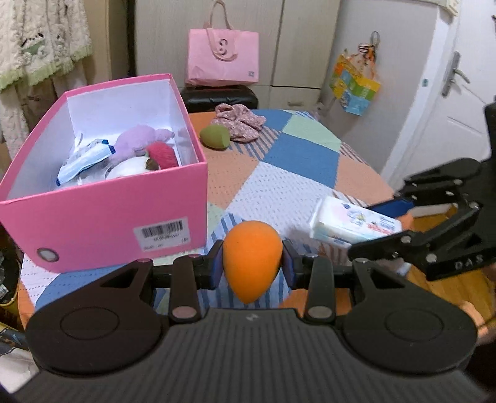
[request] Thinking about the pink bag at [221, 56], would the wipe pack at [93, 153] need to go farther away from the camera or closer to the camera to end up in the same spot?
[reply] farther
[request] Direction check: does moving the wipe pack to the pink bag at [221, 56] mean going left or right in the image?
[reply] right
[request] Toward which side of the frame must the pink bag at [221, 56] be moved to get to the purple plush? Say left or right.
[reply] left
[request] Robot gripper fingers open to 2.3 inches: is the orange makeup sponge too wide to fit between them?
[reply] no
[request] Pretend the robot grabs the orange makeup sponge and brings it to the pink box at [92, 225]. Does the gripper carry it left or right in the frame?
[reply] left
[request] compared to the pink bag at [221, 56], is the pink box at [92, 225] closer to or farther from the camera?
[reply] closer
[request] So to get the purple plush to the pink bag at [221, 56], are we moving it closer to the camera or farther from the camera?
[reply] farther
